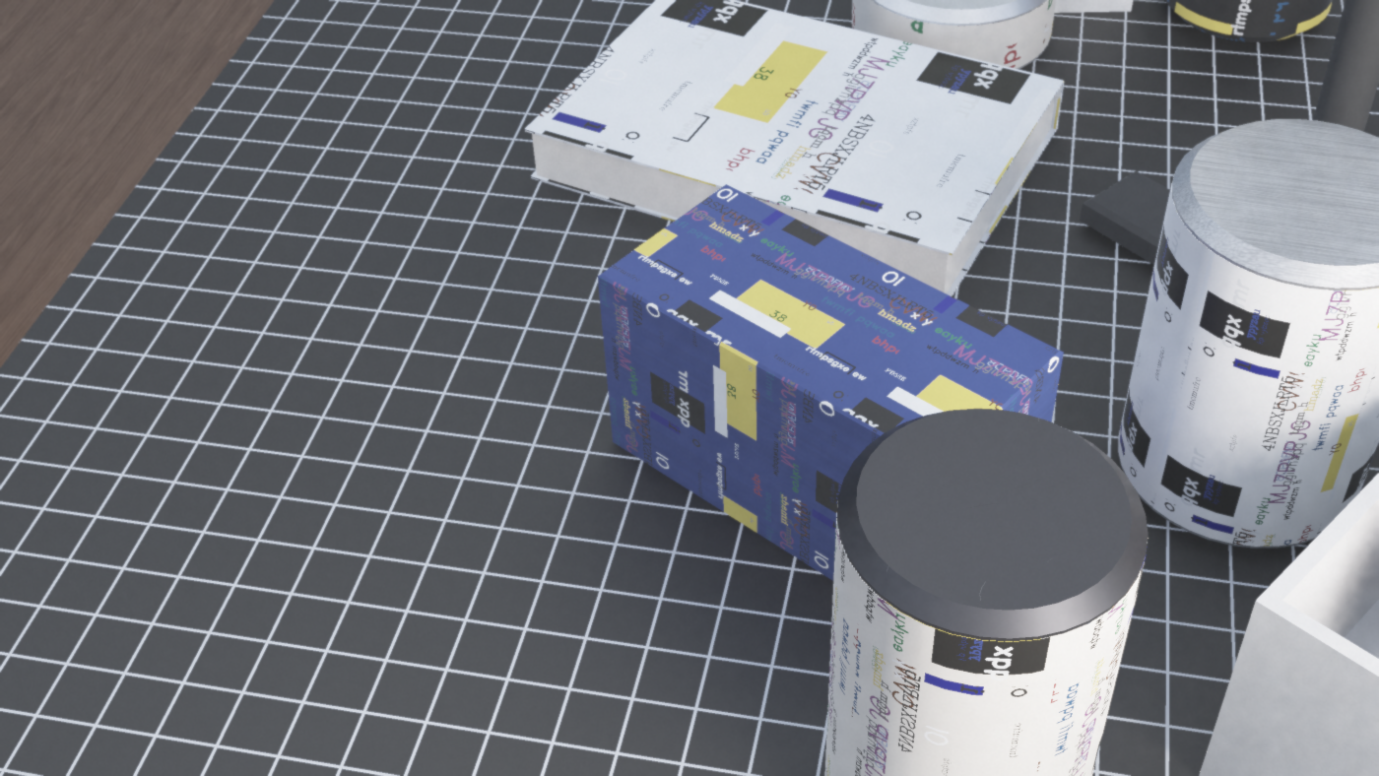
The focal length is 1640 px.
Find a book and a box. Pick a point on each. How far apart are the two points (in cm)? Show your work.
Book: pixel (803, 130), depth ≈ 62.3 cm
Box: pixel (790, 363), depth ≈ 45.8 cm
Difference across the image ≈ 9.2 cm
Depth difference = 62.3 - 45.8 = 16.5 cm
Total distance = √(difference across the image² + depth difference²) = √(9.2² + 16.5²) = 18.9 cm
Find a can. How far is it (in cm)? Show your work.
Position in the image: (1261, 337)
Edges: (1226, 544), (1315, 120)
Apparent span = √((1315 - 1226)² + (544 - 120)²) = 433 px
True span ≈ 12.6 cm
Depth = focal length × true span / apparent span = 1640 × 12.6 / 433 = 47.7 cm
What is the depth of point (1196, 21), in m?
0.699
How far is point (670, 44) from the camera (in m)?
0.670
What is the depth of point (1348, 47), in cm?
49.5
